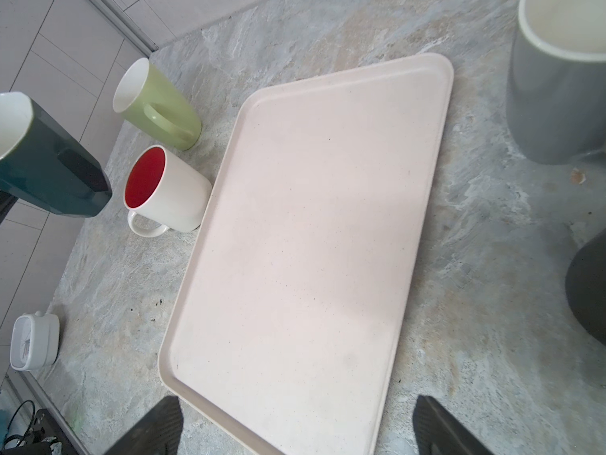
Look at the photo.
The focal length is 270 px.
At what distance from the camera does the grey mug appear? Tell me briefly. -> The estimated depth of the grey mug from the camera is 13.7 cm.
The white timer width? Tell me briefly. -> Side to side, the width of the white timer is about 9.1 cm.
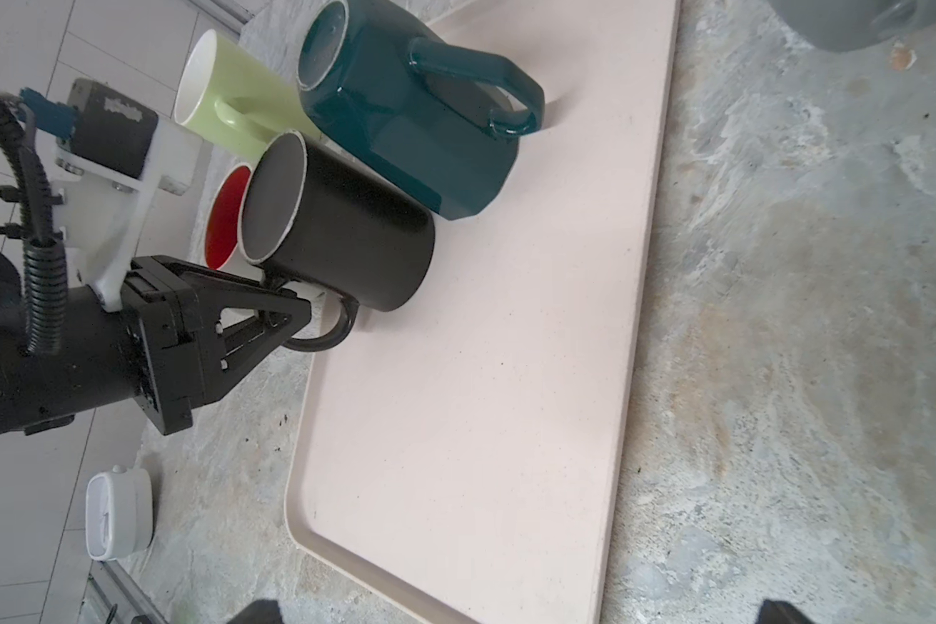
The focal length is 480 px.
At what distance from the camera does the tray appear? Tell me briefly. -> The estimated depth of the tray from the camera is 28.2 cm.
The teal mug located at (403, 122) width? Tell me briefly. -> Side to side, the width of the teal mug located at (403, 122) is about 7.5 cm.
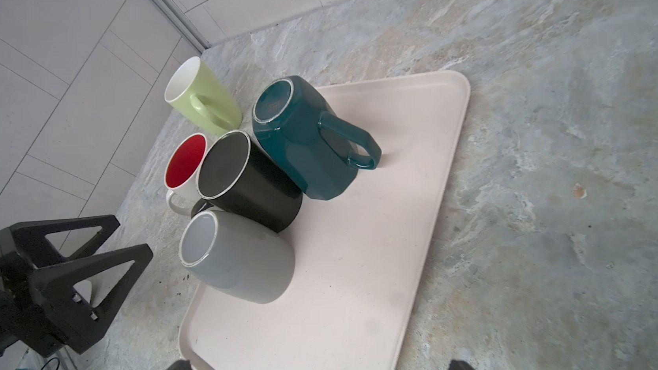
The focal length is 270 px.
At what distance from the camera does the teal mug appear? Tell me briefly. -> The estimated depth of the teal mug from the camera is 25.7 cm.
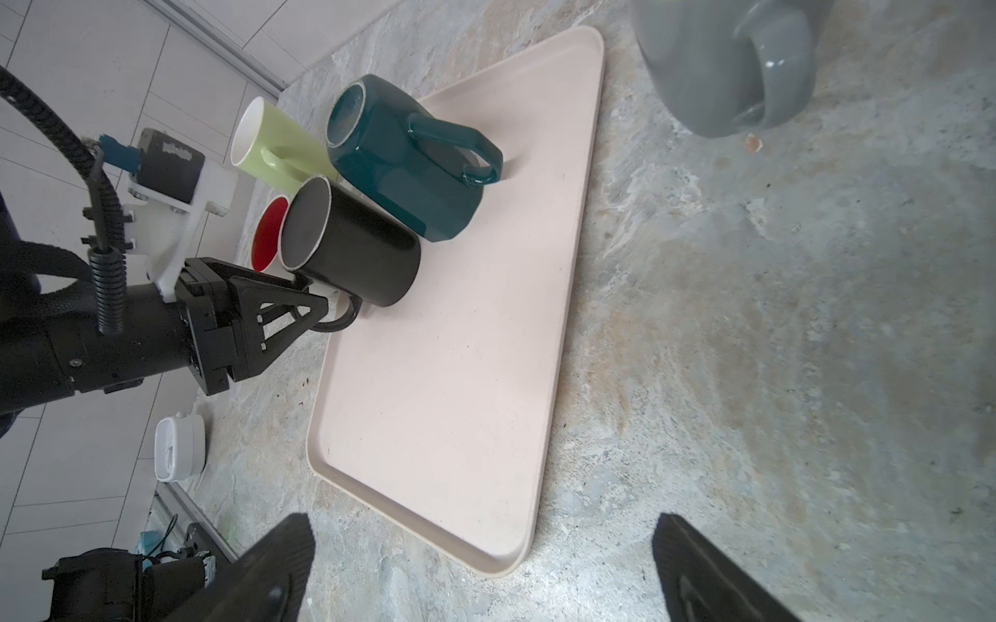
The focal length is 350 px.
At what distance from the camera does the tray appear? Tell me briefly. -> The estimated depth of the tray from the camera is 29.0 cm.
